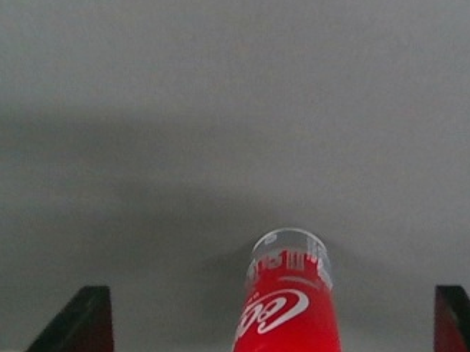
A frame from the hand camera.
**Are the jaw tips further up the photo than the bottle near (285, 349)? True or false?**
True.

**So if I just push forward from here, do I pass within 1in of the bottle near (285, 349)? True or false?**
False.

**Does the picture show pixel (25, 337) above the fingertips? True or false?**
False.

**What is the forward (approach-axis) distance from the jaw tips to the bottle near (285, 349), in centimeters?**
Approx. 6.1cm.

